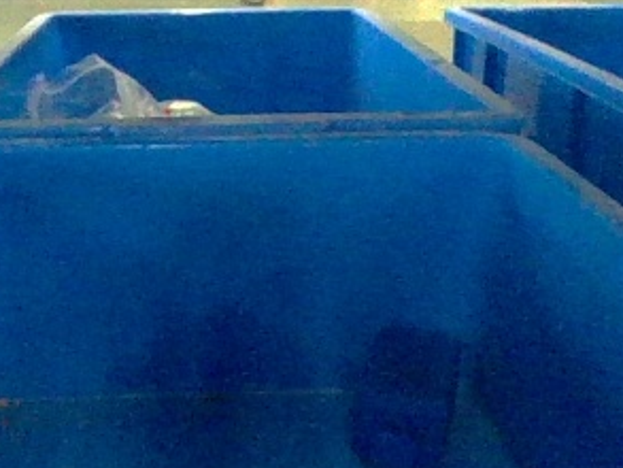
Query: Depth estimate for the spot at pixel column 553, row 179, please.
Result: 0.406 m from the camera.
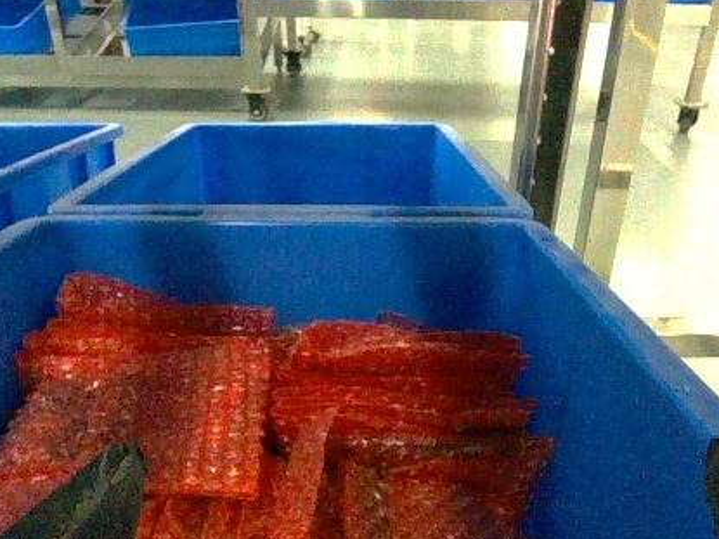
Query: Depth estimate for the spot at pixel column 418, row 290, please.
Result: 0.490 m from the camera.
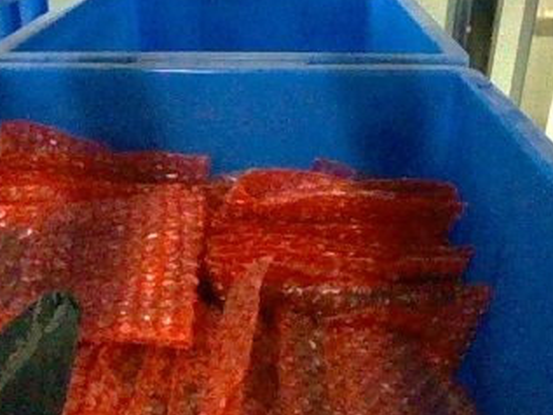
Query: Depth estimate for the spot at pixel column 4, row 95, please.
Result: 0.469 m from the camera.
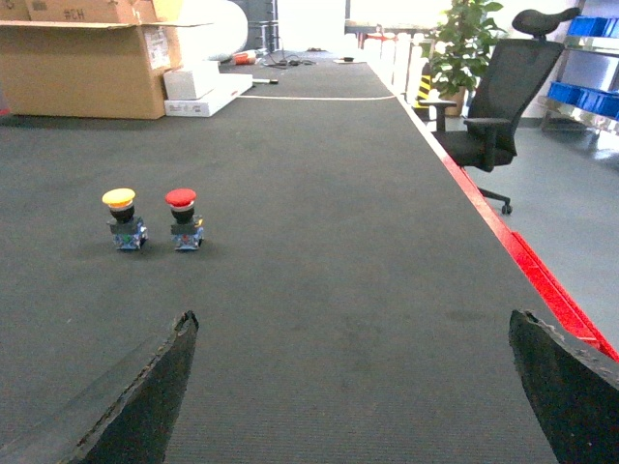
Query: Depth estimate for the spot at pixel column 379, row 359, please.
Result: 0.372 m from the camera.
